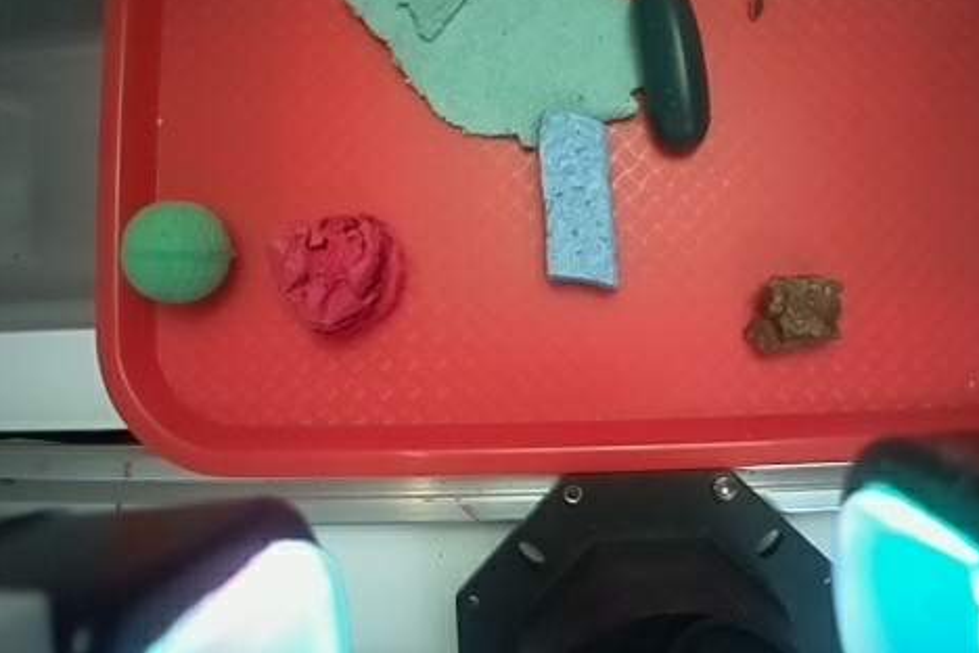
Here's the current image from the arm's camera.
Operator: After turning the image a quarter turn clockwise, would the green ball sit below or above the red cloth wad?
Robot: above
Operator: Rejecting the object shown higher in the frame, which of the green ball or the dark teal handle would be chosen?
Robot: the green ball
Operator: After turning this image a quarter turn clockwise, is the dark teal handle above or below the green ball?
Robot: below
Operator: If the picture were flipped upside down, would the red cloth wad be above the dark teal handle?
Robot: yes
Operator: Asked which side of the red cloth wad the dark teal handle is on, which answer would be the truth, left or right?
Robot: right
